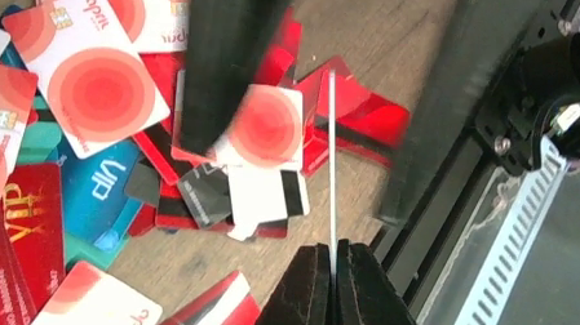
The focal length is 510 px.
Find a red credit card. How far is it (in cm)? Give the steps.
Pixel: (34, 185)
Edge pixels: (30, 166), (36, 309)
Size in the image = sqrt((36 - 30)^2 + (309 - 166)^2) = 143 px
Actual size: about 6.9 cm
Depth = focal length * actual size / size in the image = 510 * 6.9 / 143 = 24.6 cm
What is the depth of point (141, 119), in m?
0.284
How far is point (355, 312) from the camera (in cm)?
6.8
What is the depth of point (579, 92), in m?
0.431
